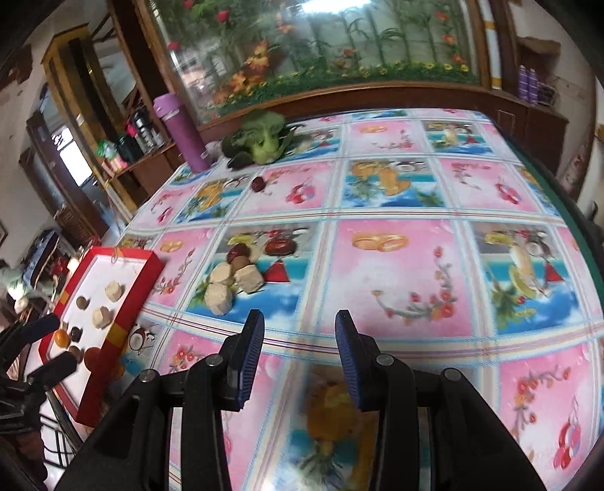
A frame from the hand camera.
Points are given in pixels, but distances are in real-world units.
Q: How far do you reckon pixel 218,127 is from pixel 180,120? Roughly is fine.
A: The distance is about 94 cm.
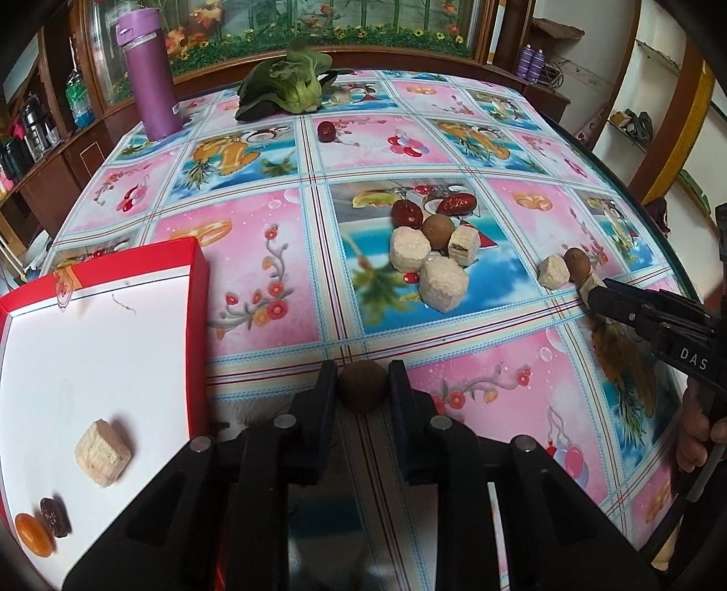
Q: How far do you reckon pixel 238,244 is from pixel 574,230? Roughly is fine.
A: The distance is about 29 cm.
